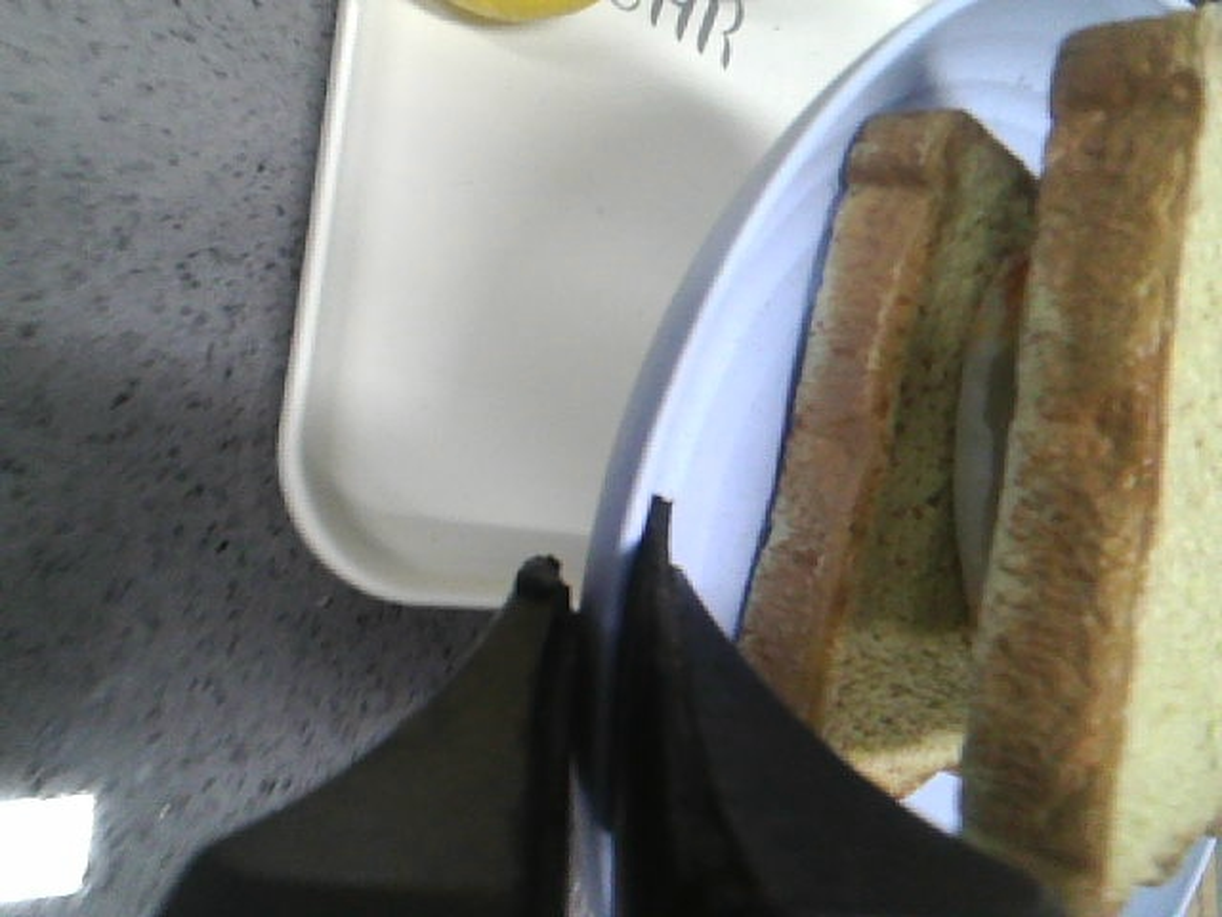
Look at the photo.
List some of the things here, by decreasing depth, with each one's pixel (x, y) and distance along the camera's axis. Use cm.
- white plastic tray: [505, 220], 26.0 cm
- bread slice: [856, 614], 14.6 cm
- bread slice: [1093, 759], 11.4 cm

